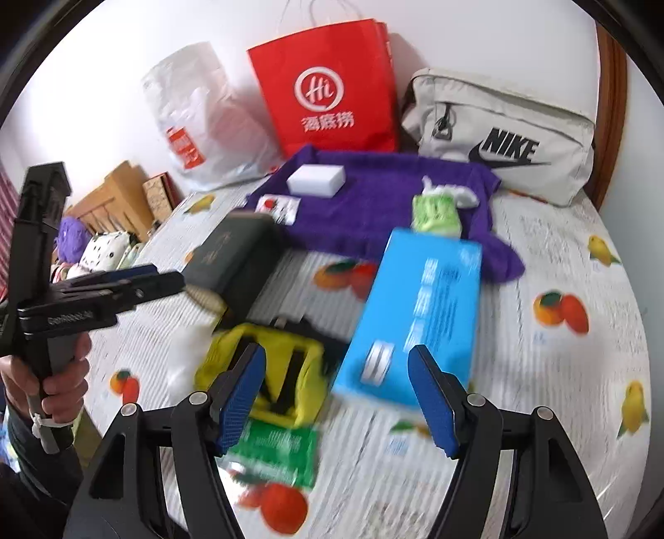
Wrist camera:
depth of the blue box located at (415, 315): 17.2 cm
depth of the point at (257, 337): 20.8 cm
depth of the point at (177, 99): 30.4 cm
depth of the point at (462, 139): 30.9 cm
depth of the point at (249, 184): 47.7 cm
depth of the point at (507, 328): 20.4 cm
